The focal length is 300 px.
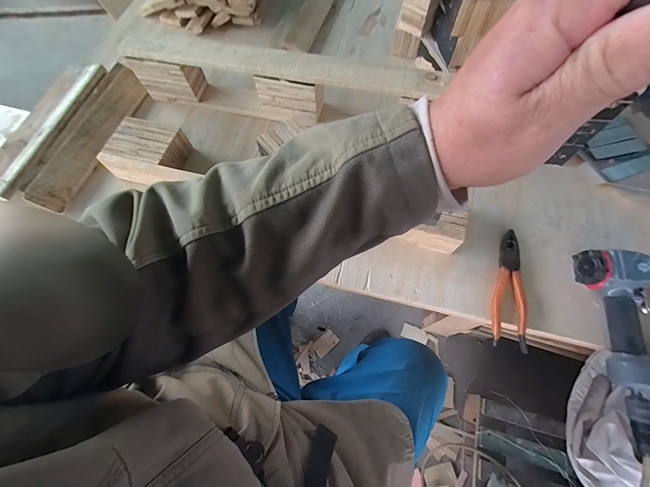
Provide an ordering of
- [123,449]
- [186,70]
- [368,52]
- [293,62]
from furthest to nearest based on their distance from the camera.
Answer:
[368,52], [186,70], [293,62], [123,449]

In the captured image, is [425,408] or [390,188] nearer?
[390,188]

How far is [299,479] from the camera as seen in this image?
1.070 feet

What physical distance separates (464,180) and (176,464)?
23.5 centimetres

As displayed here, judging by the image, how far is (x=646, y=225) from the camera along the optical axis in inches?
21.14

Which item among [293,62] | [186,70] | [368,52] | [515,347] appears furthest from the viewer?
[515,347]

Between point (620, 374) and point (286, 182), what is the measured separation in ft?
1.832

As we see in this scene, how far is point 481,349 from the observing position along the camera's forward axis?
41.73 inches

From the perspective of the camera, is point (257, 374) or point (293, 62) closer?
point (257, 374)

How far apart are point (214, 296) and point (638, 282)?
595 millimetres

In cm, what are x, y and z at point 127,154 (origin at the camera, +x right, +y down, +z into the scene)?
(-37.5, -16.9, 57.0)

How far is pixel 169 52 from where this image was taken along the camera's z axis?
642mm

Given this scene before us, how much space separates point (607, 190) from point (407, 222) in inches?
23.39

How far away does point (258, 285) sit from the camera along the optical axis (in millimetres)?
224

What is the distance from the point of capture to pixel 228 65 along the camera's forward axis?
581 mm

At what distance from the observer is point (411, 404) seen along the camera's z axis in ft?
1.701

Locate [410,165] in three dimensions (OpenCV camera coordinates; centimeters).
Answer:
(5.0, -4.6, 17.6)

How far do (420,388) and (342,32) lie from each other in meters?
0.890

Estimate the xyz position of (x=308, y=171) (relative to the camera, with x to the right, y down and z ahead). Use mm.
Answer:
(-11, -48, 202)

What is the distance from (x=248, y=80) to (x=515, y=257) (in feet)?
2.284

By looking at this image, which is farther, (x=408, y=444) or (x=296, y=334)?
(x=296, y=334)

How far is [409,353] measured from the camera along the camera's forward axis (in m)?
0.587

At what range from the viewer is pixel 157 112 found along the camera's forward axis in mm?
742
